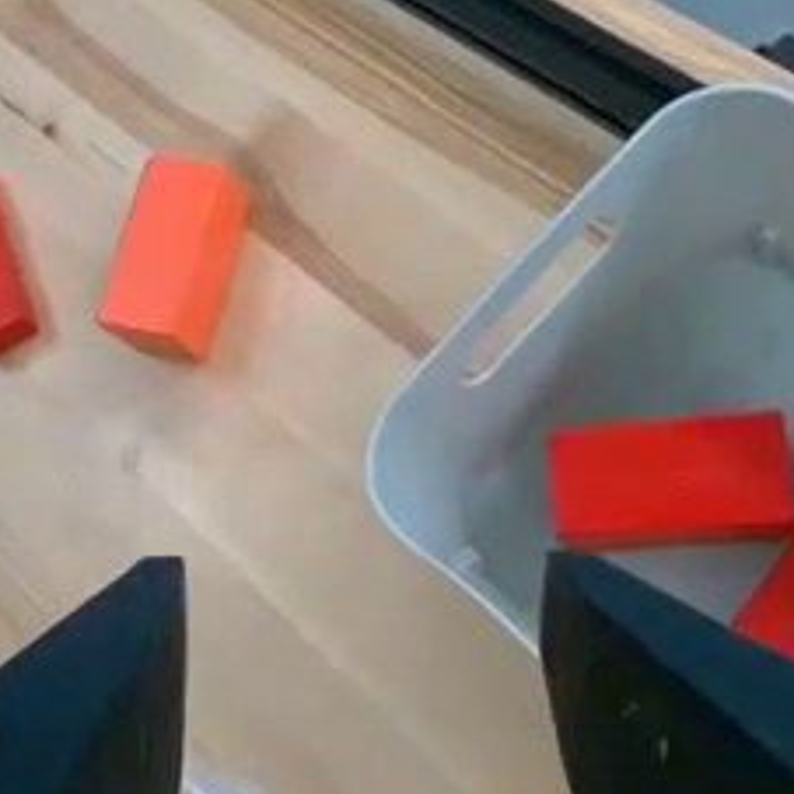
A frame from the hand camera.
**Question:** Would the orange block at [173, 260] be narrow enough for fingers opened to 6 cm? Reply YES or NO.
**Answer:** YES

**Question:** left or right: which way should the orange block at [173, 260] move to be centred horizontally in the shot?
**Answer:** right

